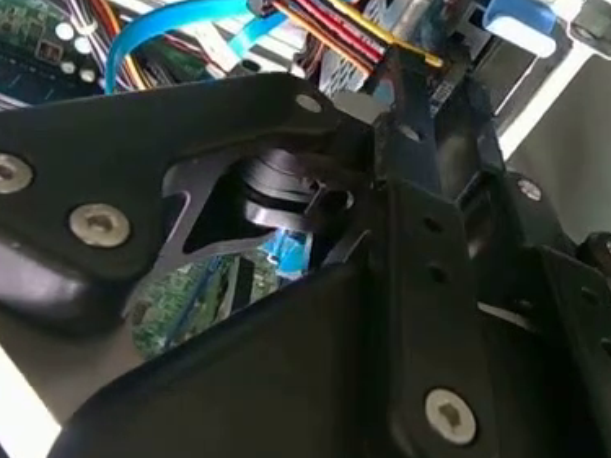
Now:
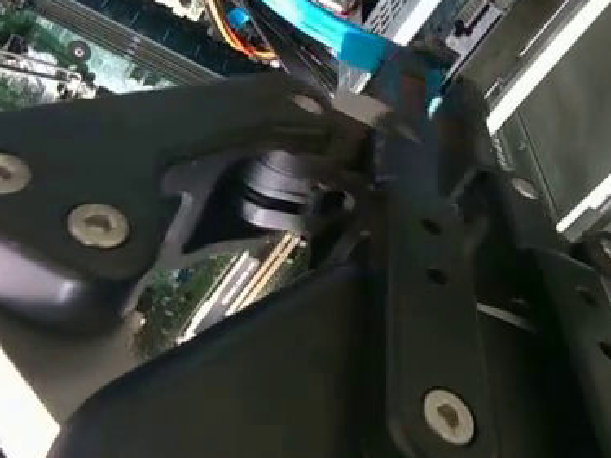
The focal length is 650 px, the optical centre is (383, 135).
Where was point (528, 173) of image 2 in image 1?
hidden
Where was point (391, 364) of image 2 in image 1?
on the gripper
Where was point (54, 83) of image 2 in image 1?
hidden
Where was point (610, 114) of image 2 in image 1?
[574, 199]
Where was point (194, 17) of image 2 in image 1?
hidden
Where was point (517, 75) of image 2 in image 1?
hidden
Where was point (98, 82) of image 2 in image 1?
hidden
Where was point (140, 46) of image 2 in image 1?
hidden
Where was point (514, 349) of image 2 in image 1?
on the gripper
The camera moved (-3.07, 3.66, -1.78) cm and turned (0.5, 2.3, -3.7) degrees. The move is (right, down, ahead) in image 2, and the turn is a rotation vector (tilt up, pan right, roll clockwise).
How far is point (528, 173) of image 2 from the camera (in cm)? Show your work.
Match in image 1: hidden, so can't triangulate
Depth by eye ≈ 28.6 cm
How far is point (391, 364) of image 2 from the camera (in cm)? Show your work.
Match in image 1: it moves with the camera, so can't triangulate
Depth by eye ≈ 6.6 cm
